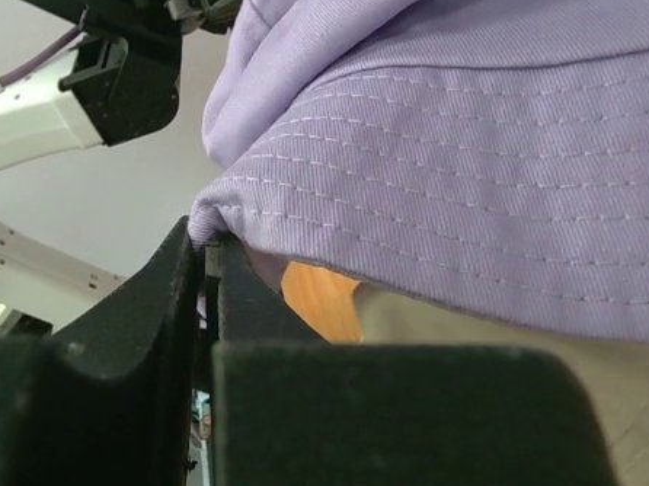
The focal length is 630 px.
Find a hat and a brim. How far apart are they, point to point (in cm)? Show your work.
Hat: at (531, 108), depth ≈ 12.8 cm
Brim: at (604, 198), depth ≈ 11.8 cm
Gap across the image ≈ 2.0 cm
Depth gap = 12.8 − 11.8 = 1.0 cm
Straight-line distance = √(gap across the image² + depth gap²) = √(2.0² + 1.0²) = 2.2 cm
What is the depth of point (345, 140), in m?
0.13
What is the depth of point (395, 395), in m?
0.03
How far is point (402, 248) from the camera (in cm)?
12.3
